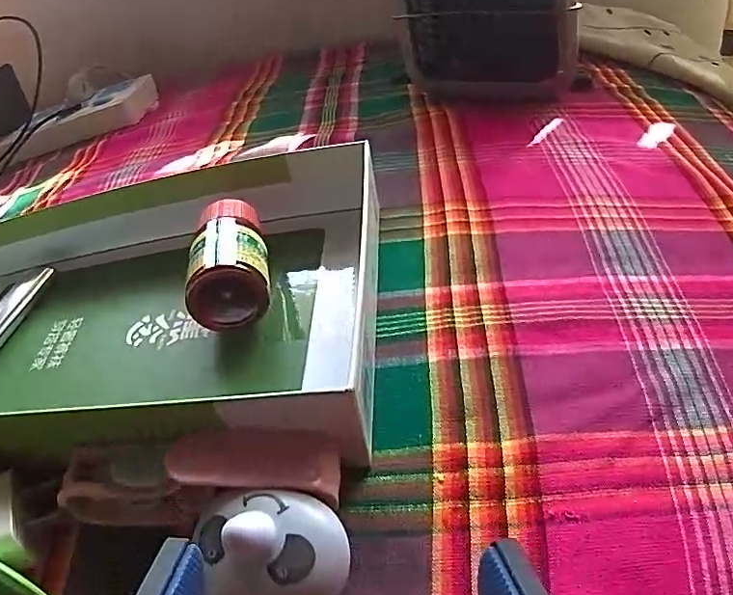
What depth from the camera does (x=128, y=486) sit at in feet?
0.50

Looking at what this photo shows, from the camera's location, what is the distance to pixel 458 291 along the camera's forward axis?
9.03 inches

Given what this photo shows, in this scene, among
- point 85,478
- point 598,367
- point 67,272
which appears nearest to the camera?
point 85,478

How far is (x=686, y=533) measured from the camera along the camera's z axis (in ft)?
0.45

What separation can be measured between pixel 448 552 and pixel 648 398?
84 mm

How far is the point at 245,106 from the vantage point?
0.45 meters

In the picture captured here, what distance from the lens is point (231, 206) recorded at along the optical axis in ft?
0.81

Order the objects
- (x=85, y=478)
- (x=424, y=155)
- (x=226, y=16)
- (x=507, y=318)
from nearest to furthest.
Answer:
(x=85, y=478) < (x=507, y=318) < (x=424, y=155) < (x=226, y=16)

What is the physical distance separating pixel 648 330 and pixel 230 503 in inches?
6.07

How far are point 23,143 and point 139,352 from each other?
36.4 cm

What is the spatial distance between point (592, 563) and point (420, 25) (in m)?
0.34

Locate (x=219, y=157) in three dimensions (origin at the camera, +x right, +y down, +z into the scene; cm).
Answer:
(-9.4, -9.4, 37.5)

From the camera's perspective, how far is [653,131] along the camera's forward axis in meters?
0.33

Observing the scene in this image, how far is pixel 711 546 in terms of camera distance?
13.2 centimetres

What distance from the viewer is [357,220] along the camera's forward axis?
27.6 centimetres

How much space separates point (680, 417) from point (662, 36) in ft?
1.36

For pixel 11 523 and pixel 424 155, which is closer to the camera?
pixel 11 523

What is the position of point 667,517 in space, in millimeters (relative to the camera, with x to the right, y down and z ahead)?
(85, 58, 142)

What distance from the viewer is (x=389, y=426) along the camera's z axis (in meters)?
0.18

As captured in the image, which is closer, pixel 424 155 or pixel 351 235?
pixel 351 235

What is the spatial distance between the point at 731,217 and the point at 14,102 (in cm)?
59.6

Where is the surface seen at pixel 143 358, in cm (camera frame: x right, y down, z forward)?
(-8.9, 2.3, 22.6)

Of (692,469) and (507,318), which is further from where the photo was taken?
(507,318)
